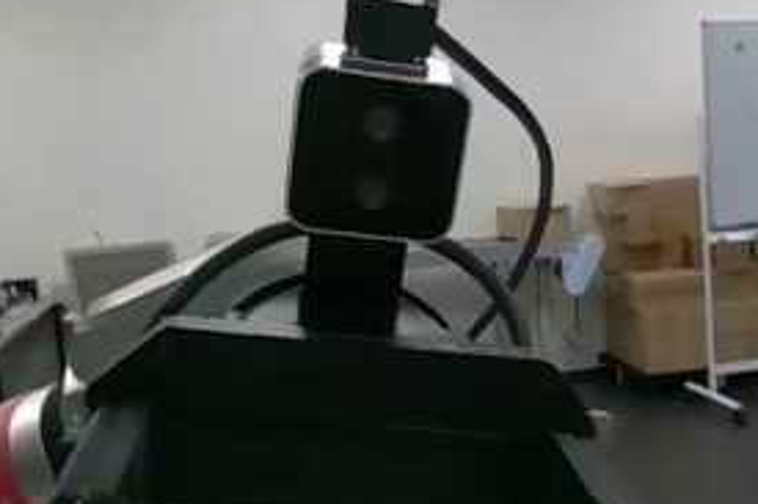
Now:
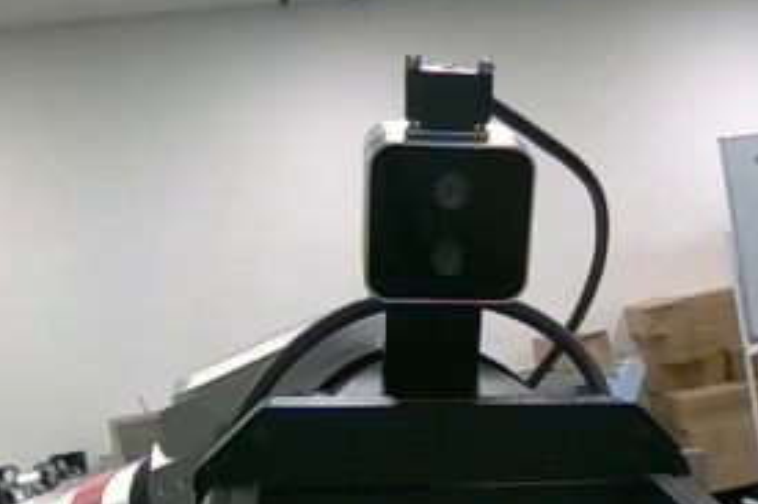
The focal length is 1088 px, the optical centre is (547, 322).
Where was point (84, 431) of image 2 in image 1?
[39, 256]
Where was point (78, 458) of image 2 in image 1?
[30, 286]
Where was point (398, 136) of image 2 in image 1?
moved
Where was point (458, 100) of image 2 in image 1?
moved
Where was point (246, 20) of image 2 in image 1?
out of view
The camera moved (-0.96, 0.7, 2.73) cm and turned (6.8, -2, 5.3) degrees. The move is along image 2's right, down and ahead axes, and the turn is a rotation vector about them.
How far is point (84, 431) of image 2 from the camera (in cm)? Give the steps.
Match in image 1: (39, 256)
Lens distortion: small
Corrected for the turn = (39, 256) rotated by (-6.8, 2, -5.3) degrees = (85, 430)
Parallax in x = 85 - 84 = 1 px, too small to triangulate
Estimated depth ≈ 468.7 cm
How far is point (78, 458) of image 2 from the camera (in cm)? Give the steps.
Match in image 1: (30, 286)
Lens distortion: small
Corrected for the turn = (30, 286) rotated by (-6.8, 2, -5.3) degrees = (78, 461)
Parallax in y = 461 - 458 = 3 px, too small to triangulate
Estimated depth ≈ 464.9 cm
